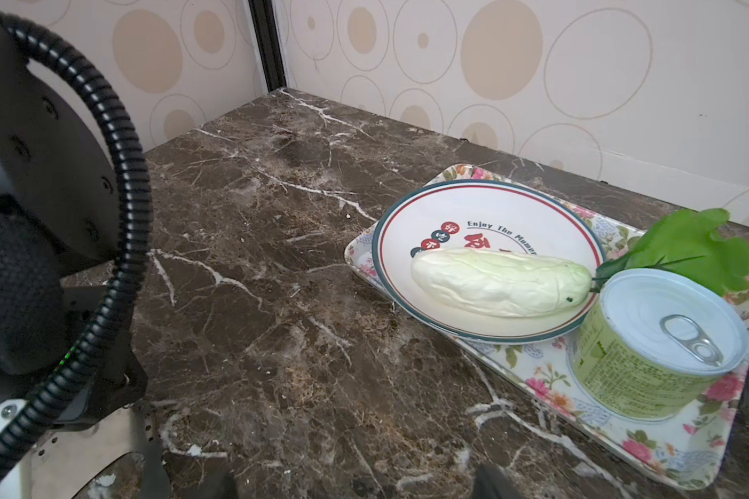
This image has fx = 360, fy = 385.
Query: From the camera's view, to sweep the green can near (x=661, y=337) away from the gripper, do you sweep to the right?
[A] no [B] yes
Result: B
Query: Would cropping away the left half of this picture keep the green can near (x=661, y=337) in view?
[A] no [B] yes
Result: B
Query: To centre the floral tray near (x=672, y=448) in the next shot, should the wrist yaw right or left?
[A] right [B] left
Result: A
Query: The floral tray near (x=672, y=448) sits toward which compass direction, east or west, if this photo was taken with the camera level and looking north?
[A] east [B] west
Result: A
